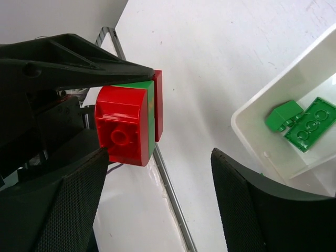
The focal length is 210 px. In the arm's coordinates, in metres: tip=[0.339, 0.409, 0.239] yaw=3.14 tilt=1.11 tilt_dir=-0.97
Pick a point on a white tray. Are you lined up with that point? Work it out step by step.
White tray: at (252, 132)
Where the gripper would land if lowered straight down: (248, 139)
Error right in the picture ≈ -0.003 m
Error up in the picture ≈ 0.007 m
Picture right, in the arm's axes = (cos(yaw), sin(yaw)) = (cos(3.14), sin(3.14)) = (-1.000, 0.002)
Picture up, in the arm's axes = (-sin(yaw), cos(yaw)) = (-0.002, -1.000)
Move = error right × picture right + error up × picture up = -0.003 × (-1.000, 0.002) + 0.007 × (-0.002, -1.000) = (0.003, -0.007) m
Target = tip + move = (0.339, 0.409) + (0.003, -0.007) = (0.342, 0.402) m
Length of the move = √(0.003² + (-0.007)²) = 0.008 m
Lined up (within 0.02 m)? 0.008 < 0.02, so yes
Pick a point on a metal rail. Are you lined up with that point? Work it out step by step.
Metal rail: at (173, 199)
Where the gripper would land if lowered straight down: (248, 139)
Error right in the picture ≈ -0.231 m
Error up in the picture ≈ -0.170 m
Picture right, in the arm's axes = (cos(yaw), sin(yaw)) = (cos(3.14), sin(3.14)) = (-1.000, 0.002)
Picture up, in the arm's axes = (-sin(yaw), cos(yaw)) = (-0.002, -1.000)
Move = error right × picture right + error up × picture up = -0.231 × (-1.000, 0.002) + (-0.170) × (-0.002, -1.000) = (0.231, 0.170) m
Target = tip + move = (0.339, 0.409) + (0.231, 0.170) = (0.570, 0.579) m
Length of the move = √(0.231² + 0.170²) = 0.287 m
Lined up (within 0.02 m)? 0.287 ≥ 0.02, so no
